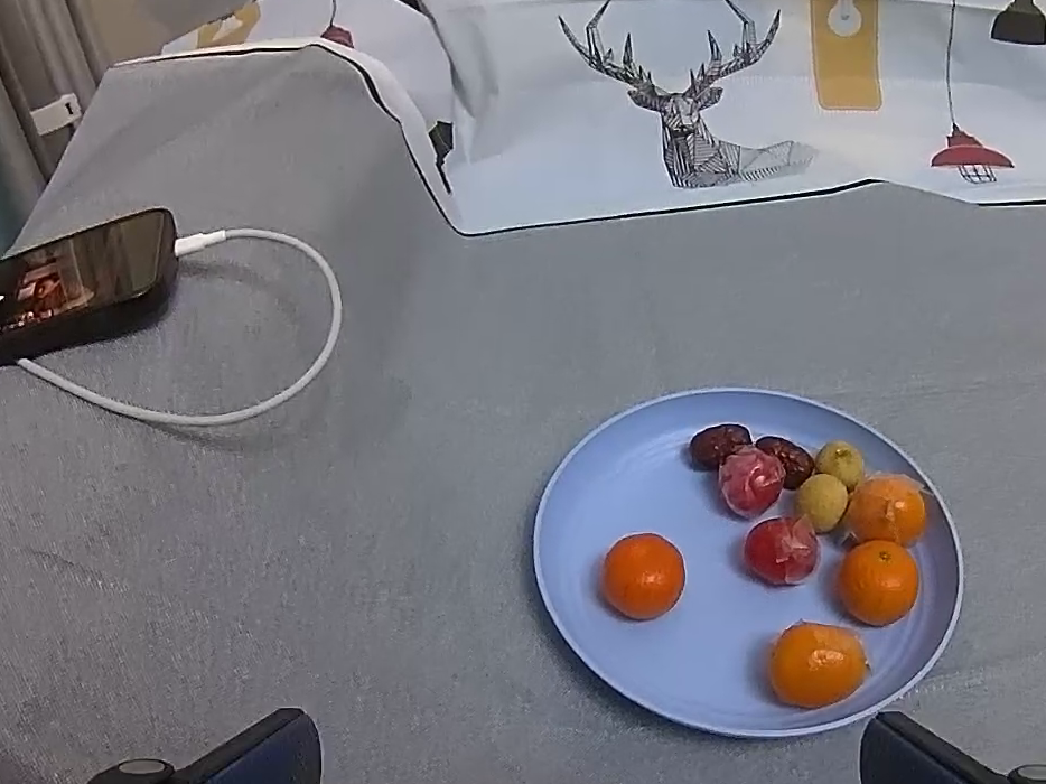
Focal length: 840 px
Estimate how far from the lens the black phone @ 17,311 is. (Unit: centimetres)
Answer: 27.1 centimetres
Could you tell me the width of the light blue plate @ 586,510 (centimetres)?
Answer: 19.8 centimetres
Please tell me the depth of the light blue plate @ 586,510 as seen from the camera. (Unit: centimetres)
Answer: 39.9 centimetres
